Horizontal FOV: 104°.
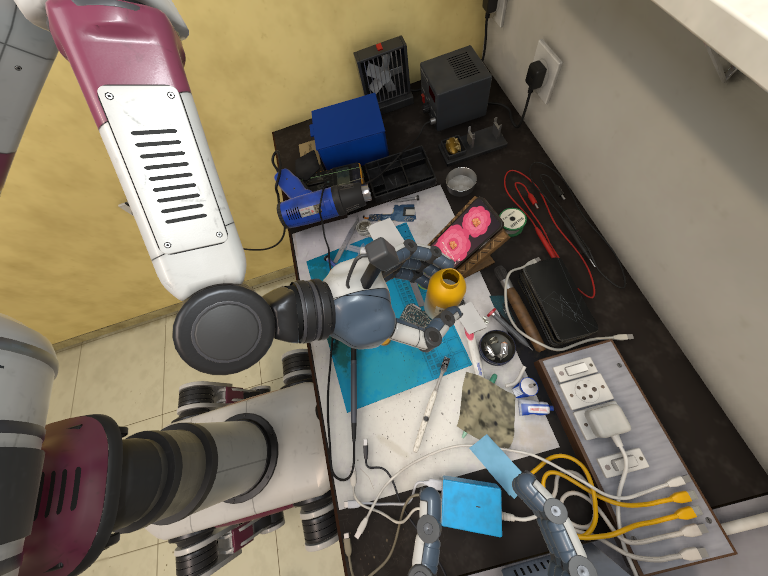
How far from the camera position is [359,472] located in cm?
51.7

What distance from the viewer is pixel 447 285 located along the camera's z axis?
0.331 meters

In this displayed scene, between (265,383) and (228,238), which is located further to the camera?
(265,383)

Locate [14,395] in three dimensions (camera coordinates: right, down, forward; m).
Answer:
(-0.316, 0.092, 0.259)

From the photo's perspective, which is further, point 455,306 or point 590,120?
point 590,120

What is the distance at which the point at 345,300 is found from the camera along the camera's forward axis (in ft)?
0.899

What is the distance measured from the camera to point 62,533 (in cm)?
33.2

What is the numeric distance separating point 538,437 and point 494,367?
125mm

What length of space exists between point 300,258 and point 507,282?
451 millimetres

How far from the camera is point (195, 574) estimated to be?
0.727 metres

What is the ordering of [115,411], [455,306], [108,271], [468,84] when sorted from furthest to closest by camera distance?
[115,411], [108,271], [468,84], [455,306]

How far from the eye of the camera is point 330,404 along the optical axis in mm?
568

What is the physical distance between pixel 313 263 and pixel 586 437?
1.932 ft

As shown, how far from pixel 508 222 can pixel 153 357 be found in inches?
69.56

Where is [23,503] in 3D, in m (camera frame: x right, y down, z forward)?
(-0.300, 0.179, 0.252)

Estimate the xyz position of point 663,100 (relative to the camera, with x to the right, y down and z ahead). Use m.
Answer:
(0.382, -0.256, 0.413)

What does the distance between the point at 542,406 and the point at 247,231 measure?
117.7 cm

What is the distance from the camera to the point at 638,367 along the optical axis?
0.508m

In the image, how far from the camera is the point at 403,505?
19.05 inches

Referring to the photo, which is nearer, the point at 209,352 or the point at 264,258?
the point at 209,352

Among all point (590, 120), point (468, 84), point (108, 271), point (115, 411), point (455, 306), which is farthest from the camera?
point (115, 411)

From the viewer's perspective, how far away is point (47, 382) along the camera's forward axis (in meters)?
0.301

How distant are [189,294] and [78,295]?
63.35 inches
